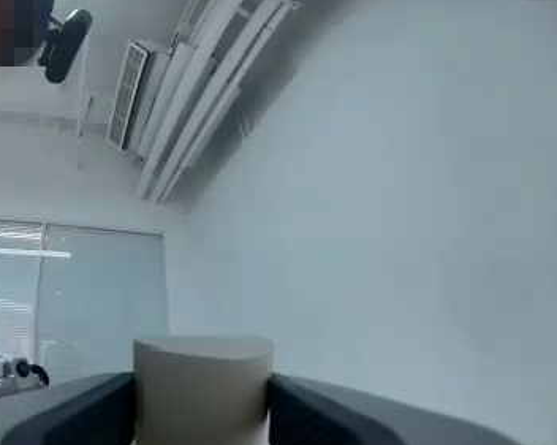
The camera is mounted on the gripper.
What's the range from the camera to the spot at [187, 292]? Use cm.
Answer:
About 189.5cm
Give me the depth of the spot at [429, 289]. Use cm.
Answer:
About 75.9cm
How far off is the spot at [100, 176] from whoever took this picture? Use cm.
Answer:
About 181.8cm
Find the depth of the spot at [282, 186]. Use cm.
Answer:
About 135.1cm
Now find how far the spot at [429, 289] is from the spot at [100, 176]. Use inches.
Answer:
About 97.1in
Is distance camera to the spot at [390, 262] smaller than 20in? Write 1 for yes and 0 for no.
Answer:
0
